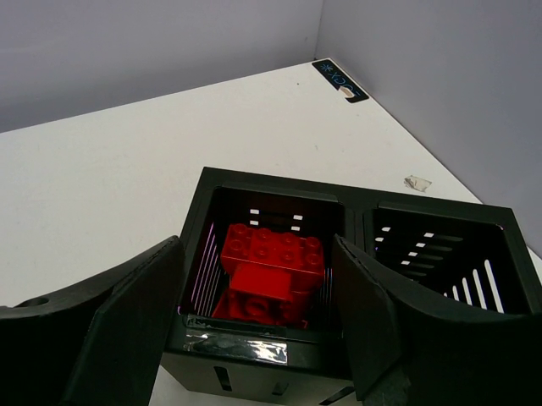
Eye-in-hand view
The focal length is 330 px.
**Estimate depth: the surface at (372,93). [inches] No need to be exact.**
19 inches

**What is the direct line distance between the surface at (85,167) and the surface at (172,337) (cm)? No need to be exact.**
29 centimeters

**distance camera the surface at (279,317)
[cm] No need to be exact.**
19 centimeters

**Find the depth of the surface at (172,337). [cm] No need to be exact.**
14 centimeters

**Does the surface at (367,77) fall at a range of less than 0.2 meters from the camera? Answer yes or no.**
no

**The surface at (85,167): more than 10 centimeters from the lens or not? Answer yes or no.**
yes

